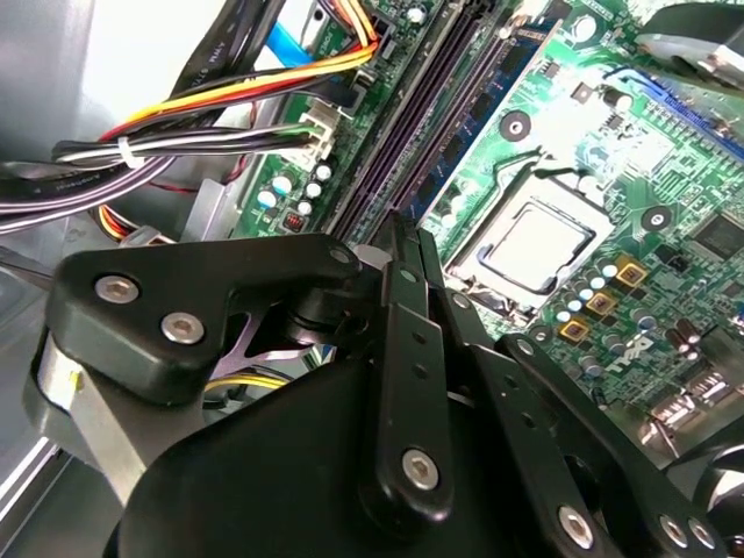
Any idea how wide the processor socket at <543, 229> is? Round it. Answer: The real width of the processor socket at <543, 229> is roughly 7 cm.
